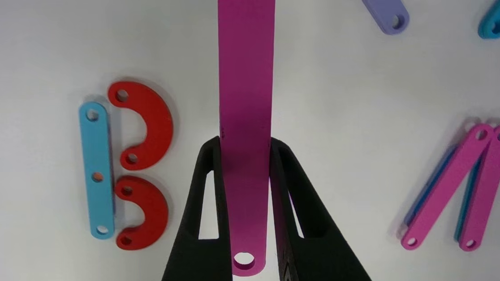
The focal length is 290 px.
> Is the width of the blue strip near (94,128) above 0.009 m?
Yes.
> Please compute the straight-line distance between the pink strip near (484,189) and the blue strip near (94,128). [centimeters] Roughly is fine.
Roughly 34 cm.
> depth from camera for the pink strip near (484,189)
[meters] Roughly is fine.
Roughly 0.26 m.
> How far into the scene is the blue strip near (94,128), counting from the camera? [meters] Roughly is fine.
Roughly 0.22 m.
